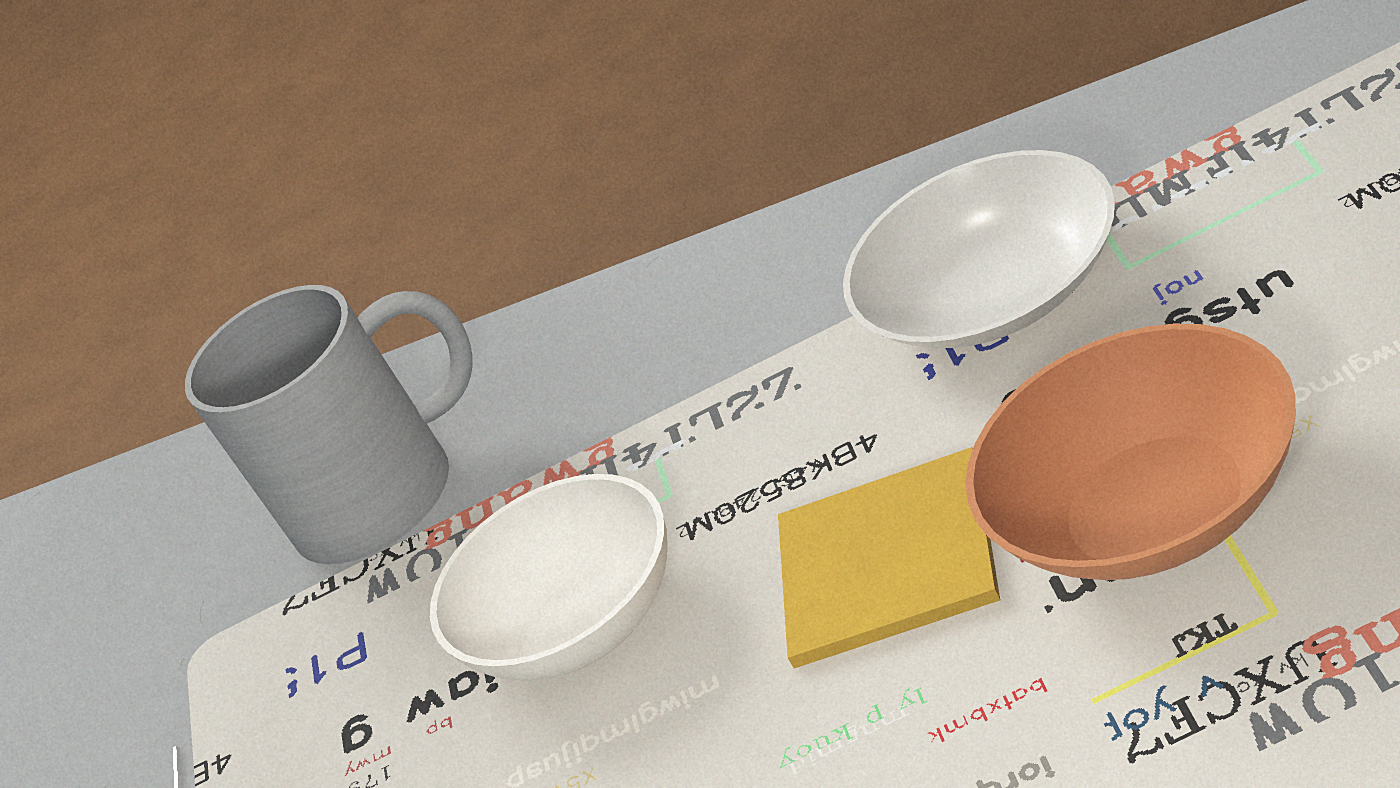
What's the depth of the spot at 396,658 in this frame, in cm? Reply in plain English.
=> Looking through the camera, the spot at 396,658 is about 108 cm away.
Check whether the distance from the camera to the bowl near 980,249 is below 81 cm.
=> No
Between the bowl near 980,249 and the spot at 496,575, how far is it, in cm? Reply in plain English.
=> Measured point to point, the spot at 496,575 and the bowl near 980,249 are 25 cm apart.
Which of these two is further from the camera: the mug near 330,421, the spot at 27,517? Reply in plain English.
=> Measured from the camera, the farther of the mug near 330,421 and the spot at 27,517 is the spot at 27,517.
